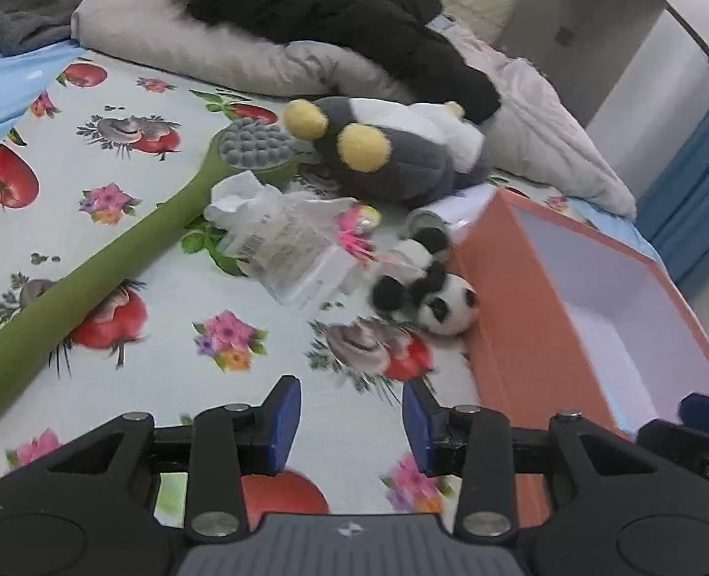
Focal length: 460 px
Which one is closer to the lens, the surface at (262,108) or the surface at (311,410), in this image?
The surface at (311,410), it seems.
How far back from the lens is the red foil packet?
I can't tell, because I don't see any red foil packet.
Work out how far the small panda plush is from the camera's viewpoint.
Roughly 426 mm from the viewpoint.
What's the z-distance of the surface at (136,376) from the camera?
Depth: 283 mm.
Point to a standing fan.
I don't see any standing fan in this image.
